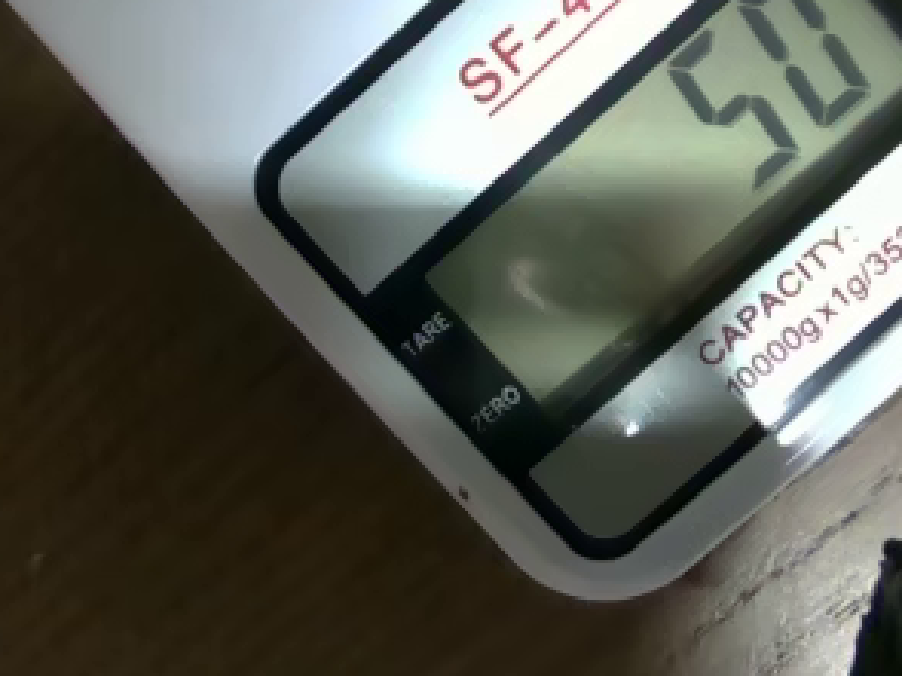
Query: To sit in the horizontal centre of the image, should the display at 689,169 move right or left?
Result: left
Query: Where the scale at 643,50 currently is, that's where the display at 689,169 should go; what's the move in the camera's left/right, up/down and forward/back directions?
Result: 0.5 centimetres to the left; 1.2 centimetres up; 0.1 centimetres back
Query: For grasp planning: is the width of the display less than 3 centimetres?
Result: yes
